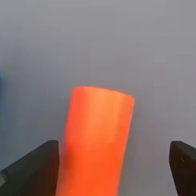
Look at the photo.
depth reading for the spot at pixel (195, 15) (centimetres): 14.4
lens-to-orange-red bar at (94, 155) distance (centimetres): 10.6
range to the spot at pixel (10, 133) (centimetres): 13.4
